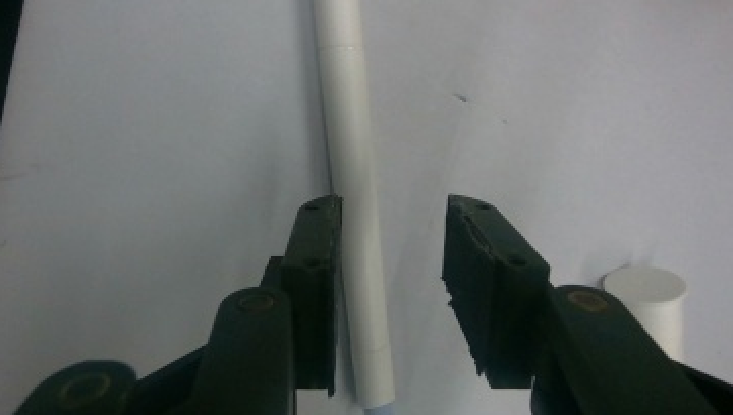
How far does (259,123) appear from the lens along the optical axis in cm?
12.6

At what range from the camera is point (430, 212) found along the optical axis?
148 millimetres

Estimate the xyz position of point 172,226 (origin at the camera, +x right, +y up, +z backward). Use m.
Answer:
(-0.055, -0.006, -0.124)

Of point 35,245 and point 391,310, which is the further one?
point 391,310

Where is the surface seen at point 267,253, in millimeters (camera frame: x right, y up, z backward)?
(-30, -14, -134)

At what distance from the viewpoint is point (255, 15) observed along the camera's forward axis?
0.120m

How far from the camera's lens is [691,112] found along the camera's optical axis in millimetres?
175

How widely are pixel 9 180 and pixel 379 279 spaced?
10.4 centimetres

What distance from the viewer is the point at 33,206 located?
11.2 cm

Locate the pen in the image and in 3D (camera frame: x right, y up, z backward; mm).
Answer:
(355, 216), at (-3, -3, -132)

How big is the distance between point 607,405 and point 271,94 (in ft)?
0.351

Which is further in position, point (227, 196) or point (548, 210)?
point (548, 210)

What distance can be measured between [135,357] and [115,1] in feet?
0.322

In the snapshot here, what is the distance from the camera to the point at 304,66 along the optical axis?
12.6 cm

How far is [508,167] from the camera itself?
154 millimetres

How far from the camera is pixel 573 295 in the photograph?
0.240 feet

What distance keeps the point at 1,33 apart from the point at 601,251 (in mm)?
204
